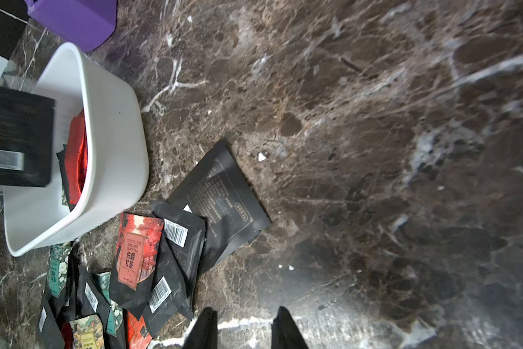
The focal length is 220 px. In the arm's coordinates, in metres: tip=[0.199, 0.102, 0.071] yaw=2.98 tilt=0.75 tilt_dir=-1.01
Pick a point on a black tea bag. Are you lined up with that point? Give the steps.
Black tea bag: at (213, 193)
Going straight down, the gripper lands at: (291, 275)
Error right in the picture ≈ -0.066 m
Error up in the picture ≈ 0.055 m
Picture right, in the arm's axes = (cos(yaw), sin(yaw)) = (cos(2.98), sin(2.98)) = (-0.987, 0.161)
Picture up, in the arm's axes = (-sin(yaw), cos(yaw)) = (-0.161, -0.987)
Move = error right * picture right + error up * picture up = -0.066 * (-0.987, 0.161) + 0.055 * (-0.161, -0.987) = (0.056, -0.065) m
New position = tip + move = (0.199, 0.102) + (0.056, -0.065) = (0.255, 0.037) m
Distance to move = sqrt(0.056^2 + (-0.065)^2) = 0.086 m
Lined up (within 0.02 m)? 0.086 >= 0.02, so no
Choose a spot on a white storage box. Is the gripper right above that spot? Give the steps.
White storage box: at (40, 222)
Going straight down, the gripper lands at: (291, 275)
Error right in the picture ≈ -0.344 m
Error up in the picture ≈ 0.023 m
Picture right, in the arm's axes = (cos(yaw), sin(yaw)) = (cos(2.98), sin(2.98)) = (-0.987, 0.161)
Picture up, in the arm's axes = (-sin(yaw), cos(yaw)) = (-0.161, -0.987)
Move = error right * picture right + error up * picture up = -0.344 * (-0.987, 0.161) + 0.023 * (-0.161, -0.987) = (0.336, -0.078) m
New position = tip + move = (0.199, 0.102) + (0.336, -0.078) = (0.535, 0.024) m
Distance to move = sqrt(0.336^2 + (-0.078)^2) = 0.345 m
Lined up (within 0.02 m)? 0.345 >= 0.02, so no
